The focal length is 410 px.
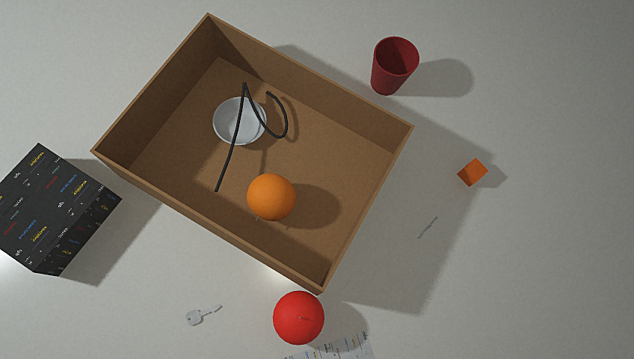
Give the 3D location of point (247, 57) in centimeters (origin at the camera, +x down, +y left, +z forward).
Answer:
(-22.2, 12.7, 74.9)

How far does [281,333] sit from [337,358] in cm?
11.3

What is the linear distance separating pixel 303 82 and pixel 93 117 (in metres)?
0.39

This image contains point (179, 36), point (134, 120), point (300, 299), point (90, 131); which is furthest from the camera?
point (179, 36)

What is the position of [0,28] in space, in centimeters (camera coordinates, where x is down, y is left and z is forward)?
(-29.2, 61.1, 79.0)

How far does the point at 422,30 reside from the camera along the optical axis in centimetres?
86.9

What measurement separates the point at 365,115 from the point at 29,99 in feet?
2.01

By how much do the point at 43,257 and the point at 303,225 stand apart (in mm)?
396

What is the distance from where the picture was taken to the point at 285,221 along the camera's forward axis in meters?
0.71

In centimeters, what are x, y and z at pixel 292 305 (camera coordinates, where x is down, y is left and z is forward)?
(18.7, 3.6, 60.7)

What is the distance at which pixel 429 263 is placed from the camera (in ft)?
2.34

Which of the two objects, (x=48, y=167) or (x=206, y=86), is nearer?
(x=48, y=167)

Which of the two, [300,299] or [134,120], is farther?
[134,120]

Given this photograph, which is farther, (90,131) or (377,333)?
(90,131)

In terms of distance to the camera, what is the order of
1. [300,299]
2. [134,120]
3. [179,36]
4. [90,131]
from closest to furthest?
1. [300,299]
2. [134,120]
3. [90,131]
4. [179,36]

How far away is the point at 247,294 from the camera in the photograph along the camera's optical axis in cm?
67.4

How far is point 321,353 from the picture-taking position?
65.5 centimetres

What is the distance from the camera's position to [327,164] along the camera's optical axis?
0.75 m

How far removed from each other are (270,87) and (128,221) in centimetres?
35.3

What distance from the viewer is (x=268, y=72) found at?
0.76 m

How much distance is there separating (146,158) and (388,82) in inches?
18.07

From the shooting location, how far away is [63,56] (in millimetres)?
782

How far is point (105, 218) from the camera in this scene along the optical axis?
27.09 inches
